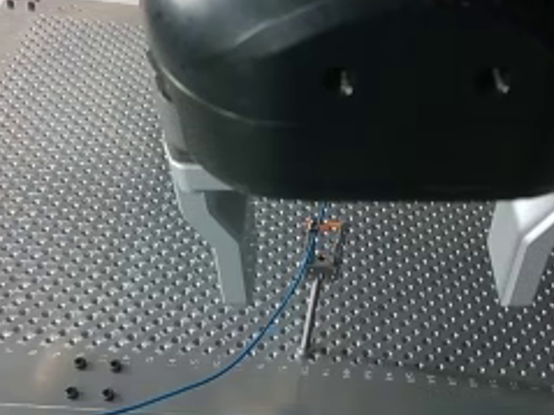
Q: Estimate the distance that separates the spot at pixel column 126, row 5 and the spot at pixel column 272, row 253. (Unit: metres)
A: 0.566 metres.
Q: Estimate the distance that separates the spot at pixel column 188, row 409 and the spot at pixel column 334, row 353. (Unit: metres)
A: 0.146 metres.
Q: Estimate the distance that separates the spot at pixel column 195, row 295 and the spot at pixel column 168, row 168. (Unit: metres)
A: 0.202 metres.
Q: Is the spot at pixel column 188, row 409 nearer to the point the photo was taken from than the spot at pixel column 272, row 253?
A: Yes.
